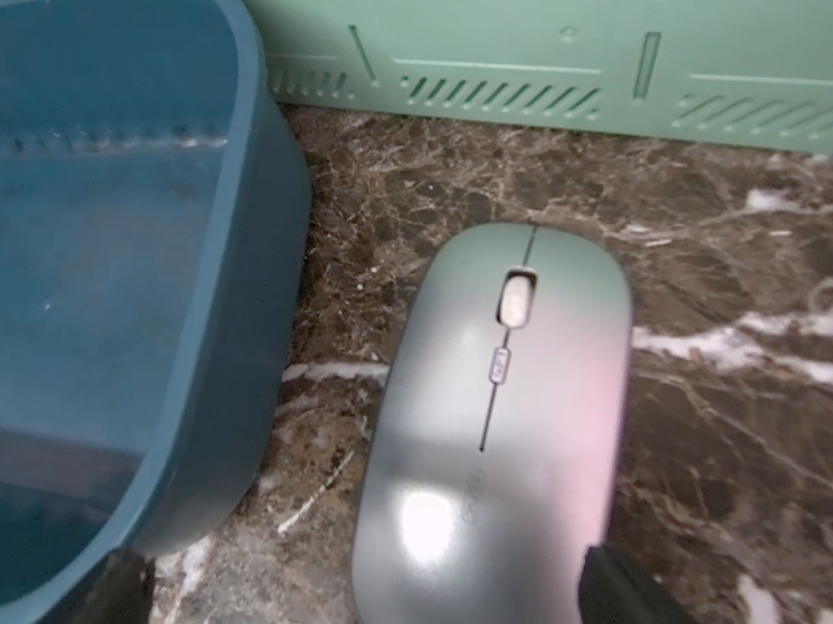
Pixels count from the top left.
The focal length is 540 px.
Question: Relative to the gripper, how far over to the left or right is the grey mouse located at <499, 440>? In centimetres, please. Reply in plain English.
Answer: The left/right gap between the gripper fingers and the grey mouse located at <499, 440> measures 3.3 centimetres right.

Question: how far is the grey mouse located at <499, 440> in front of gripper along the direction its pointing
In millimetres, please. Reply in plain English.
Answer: The remaining forward travel before the fingers are even with the grey mouse located at <499, 440> is 34 millimetres.

